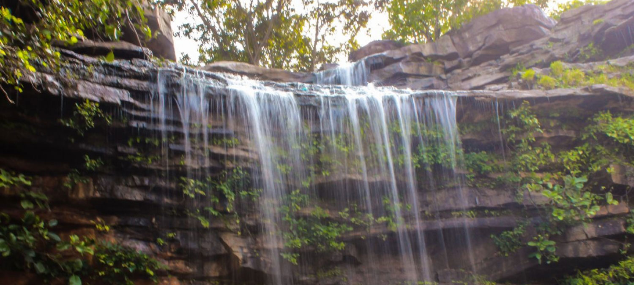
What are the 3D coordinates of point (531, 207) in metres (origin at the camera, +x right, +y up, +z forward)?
(4.71, -1.43, 9.91)

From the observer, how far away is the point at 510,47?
47.5 ft

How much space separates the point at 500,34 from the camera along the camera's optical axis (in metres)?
14.5

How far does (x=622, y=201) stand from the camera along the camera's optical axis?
946cm

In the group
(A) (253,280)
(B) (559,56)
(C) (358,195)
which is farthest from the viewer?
(B) (559,56)

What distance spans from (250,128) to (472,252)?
5.52 metres

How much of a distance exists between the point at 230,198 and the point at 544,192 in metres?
6.43

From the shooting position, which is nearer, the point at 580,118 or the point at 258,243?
the point at 258,243

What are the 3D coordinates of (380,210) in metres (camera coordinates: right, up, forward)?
(1.39, -1.47, 9.85)

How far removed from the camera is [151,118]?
814 centimetres

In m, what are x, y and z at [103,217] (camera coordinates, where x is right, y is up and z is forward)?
(-3.56, -1.25, 7.54)

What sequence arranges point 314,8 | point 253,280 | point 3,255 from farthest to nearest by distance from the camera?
point 314,8
point 253,280
point 3,255

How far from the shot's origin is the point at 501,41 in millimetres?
14414

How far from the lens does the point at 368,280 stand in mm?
9328

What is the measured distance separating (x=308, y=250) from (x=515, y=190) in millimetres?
4885

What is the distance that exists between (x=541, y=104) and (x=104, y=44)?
975 centimetres

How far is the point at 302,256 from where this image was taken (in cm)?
898

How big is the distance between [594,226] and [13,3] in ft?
38.9

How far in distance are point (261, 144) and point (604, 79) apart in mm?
8795

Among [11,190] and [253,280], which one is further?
[253,280]

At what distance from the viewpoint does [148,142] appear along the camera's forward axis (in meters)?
8.09

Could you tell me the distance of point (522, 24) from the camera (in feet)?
47.8

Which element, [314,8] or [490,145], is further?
[314,8]
